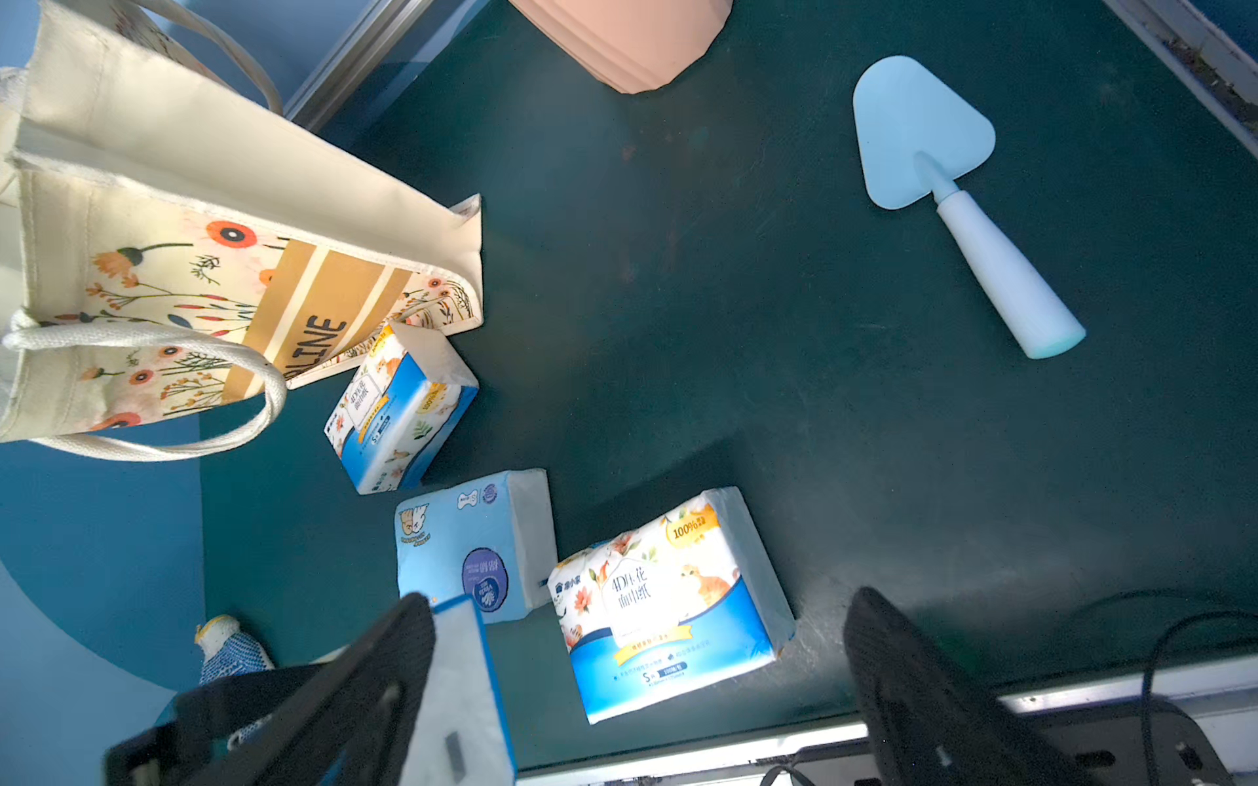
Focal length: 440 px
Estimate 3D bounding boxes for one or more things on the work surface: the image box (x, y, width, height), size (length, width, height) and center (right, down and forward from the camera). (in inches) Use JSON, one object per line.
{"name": "blue white tissue pack", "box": [549, 487, 246, 237], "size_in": [5.2, 3.5, 3.0], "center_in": [1.2, 4.9, 11.9]}
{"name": "light blue trowel", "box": [853, 56, 233, 303], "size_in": [7.8, 2.8, 1.3], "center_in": [7.6, -4.3, 10.5]}

